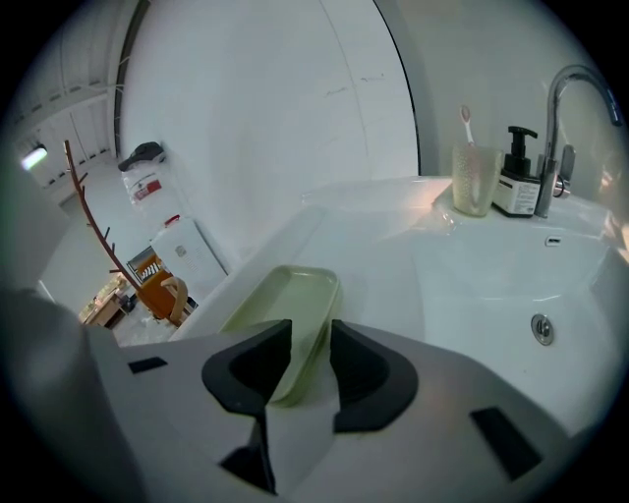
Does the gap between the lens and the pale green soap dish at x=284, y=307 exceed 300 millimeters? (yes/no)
No.

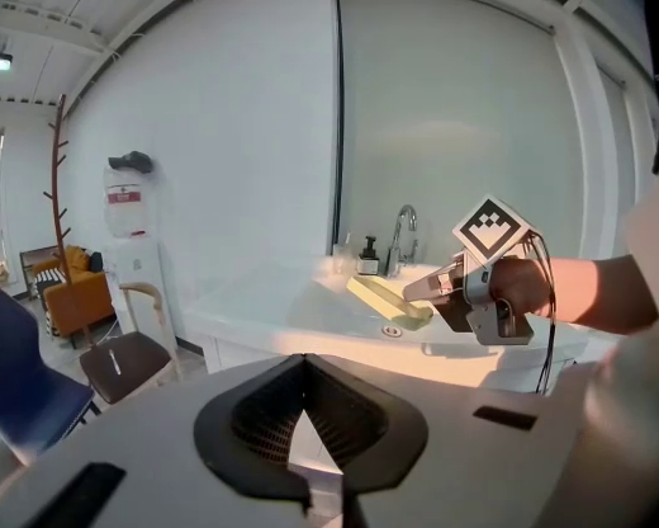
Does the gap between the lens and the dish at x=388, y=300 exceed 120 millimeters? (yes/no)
Yes.

